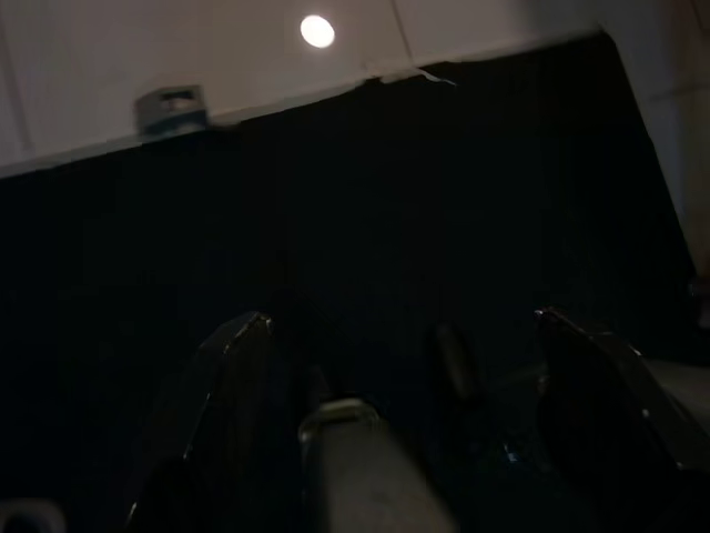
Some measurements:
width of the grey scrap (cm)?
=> about 6.9 cm
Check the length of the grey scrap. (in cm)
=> about 10.3 cm
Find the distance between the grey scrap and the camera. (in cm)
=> about 64.4 cm
